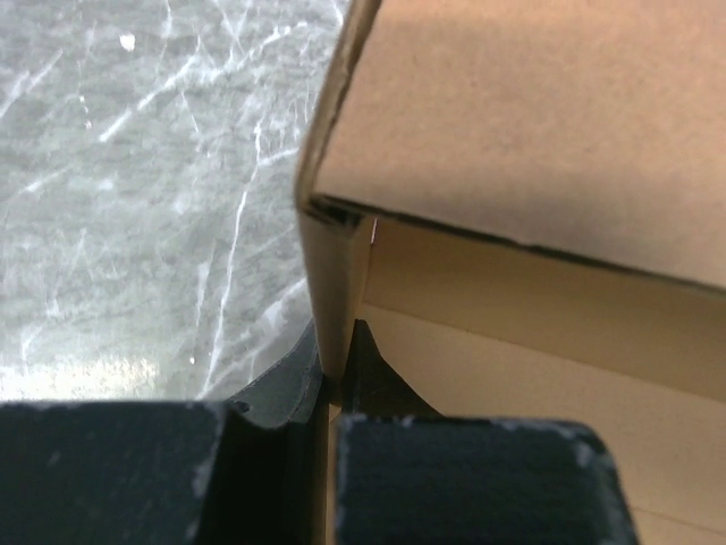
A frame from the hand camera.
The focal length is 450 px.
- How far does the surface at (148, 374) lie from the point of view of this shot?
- I'd say 20.9cm.
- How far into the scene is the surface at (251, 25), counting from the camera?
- Maybe 29.6cm.
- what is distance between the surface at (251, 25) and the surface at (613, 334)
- ~29.2cm
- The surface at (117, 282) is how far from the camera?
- The camera is 21.6cm from the surface at (117, 282).
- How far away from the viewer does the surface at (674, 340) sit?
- It's roughly 22.4cm from the lens.
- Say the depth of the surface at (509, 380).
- Somewhere near 21.8cm.
